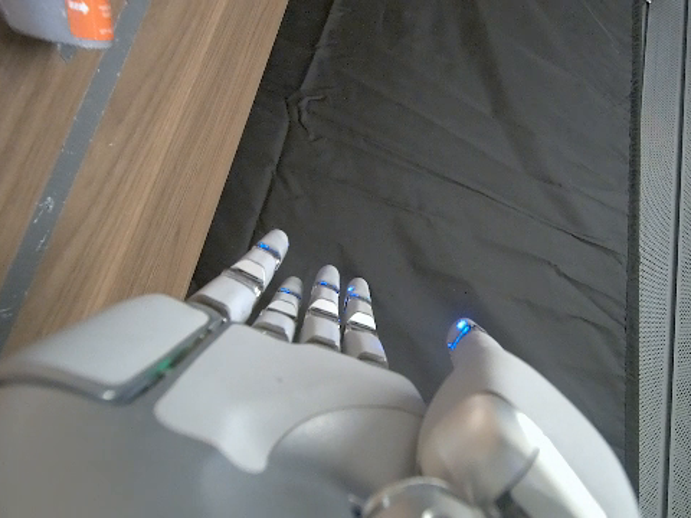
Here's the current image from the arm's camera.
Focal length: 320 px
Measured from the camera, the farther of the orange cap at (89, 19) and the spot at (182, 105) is the spot at (182, 105).
